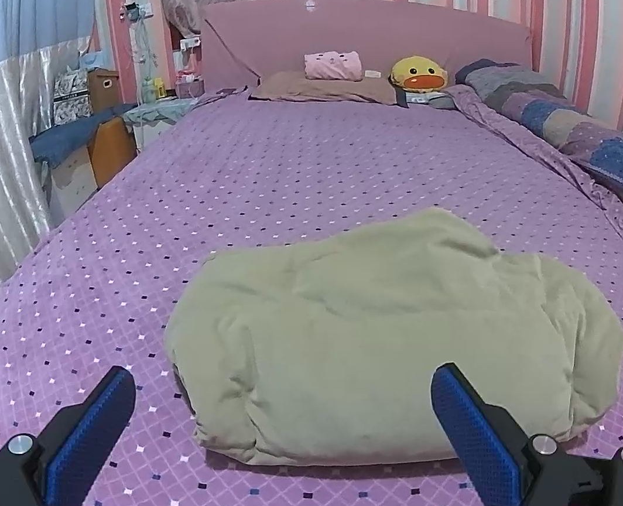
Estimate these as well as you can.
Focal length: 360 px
1. Depth to point (323, 138), please.
[A] 4 ft [B] 9 ft [C] 6 ft
A
2. What is the depth value of point (156, 120)?
[A] 3 ft [B] 6 ft
B
3. Which one is closer up, point (244, 21) or point (178, 177)?
[A] point (244, 21) [B] point (178, 177)
B
